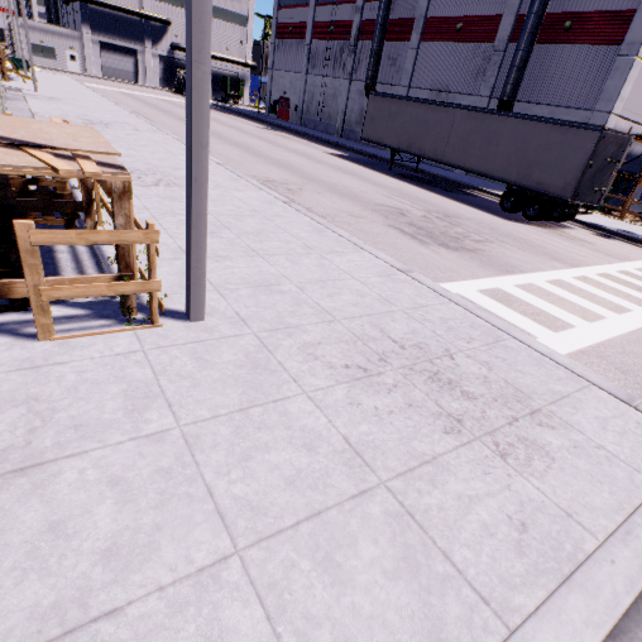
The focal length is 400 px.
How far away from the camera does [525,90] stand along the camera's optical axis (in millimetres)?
25363

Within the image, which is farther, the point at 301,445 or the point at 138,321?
the point at 138,321

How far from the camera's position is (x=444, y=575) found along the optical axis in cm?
260

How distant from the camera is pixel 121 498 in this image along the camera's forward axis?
2.77 m

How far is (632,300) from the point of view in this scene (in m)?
9.92

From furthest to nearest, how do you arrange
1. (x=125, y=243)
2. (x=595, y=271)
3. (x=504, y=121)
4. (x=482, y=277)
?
(x=504, y=121), (x=595, y=271), (x=482, y=277), (x=125, y=243)

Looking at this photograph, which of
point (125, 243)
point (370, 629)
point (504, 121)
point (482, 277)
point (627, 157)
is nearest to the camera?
point (370, 629)

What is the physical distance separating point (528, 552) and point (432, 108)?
78.0 ft

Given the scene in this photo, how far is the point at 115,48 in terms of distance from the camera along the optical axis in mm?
62535

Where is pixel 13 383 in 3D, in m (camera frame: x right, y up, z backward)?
(-2.66, -0.55, -3.59)

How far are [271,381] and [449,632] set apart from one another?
2599mm

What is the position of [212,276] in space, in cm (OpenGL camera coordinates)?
(-164, 67, -629)

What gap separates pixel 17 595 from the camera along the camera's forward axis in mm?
2173

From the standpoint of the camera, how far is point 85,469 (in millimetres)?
2934

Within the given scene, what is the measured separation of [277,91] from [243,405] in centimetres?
5405

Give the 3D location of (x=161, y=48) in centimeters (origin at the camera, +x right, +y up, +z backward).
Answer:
(-2430, 4151, -6508)

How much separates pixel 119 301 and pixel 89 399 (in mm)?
1903

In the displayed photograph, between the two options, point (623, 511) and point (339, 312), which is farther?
point (339, 312)

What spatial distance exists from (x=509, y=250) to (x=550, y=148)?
7.94m

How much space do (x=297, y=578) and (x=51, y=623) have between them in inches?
51.4

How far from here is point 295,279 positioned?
264 inches

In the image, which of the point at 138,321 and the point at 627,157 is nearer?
the point at 138,321

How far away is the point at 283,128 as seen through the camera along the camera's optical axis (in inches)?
1590
